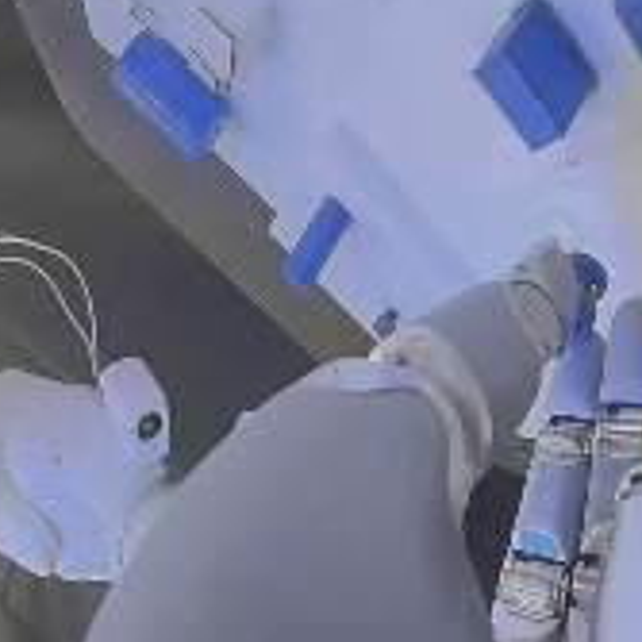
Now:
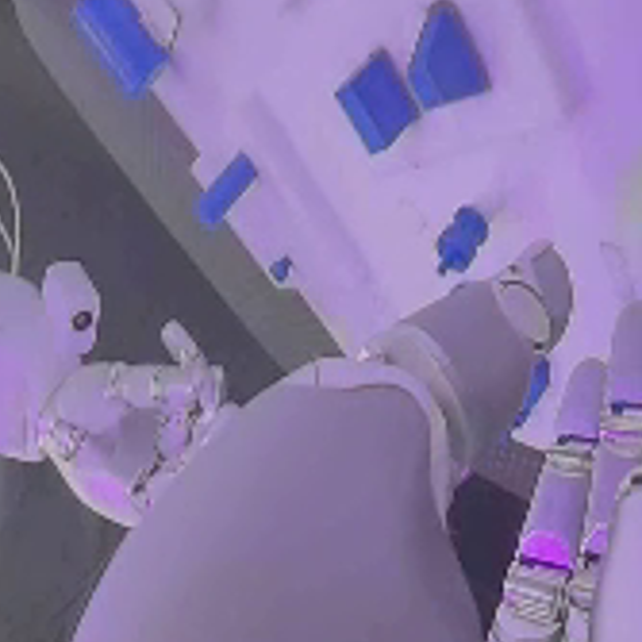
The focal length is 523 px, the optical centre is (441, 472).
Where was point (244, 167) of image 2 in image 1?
[333, 214]
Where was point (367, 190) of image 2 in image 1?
[498, 208]
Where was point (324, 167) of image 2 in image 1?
[443, 192]
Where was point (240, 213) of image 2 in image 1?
[334, 270]
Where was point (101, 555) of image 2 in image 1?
hidden
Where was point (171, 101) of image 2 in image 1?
[237, 159]
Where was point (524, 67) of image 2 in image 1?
out of view
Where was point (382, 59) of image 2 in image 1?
[540, 10]
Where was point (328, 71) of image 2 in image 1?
[452, 52]
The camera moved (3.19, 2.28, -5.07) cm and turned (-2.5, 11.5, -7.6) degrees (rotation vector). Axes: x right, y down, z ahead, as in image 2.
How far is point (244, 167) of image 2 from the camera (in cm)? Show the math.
Match in image 1: (333, 214)
Lens distortion: too large to triangulate
Depth ~ 26.1 cm
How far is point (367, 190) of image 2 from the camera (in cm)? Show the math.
Match in image 1: (498, 208)
Lens distortion: too large to triangulate
Depth ~ 22.8 cm
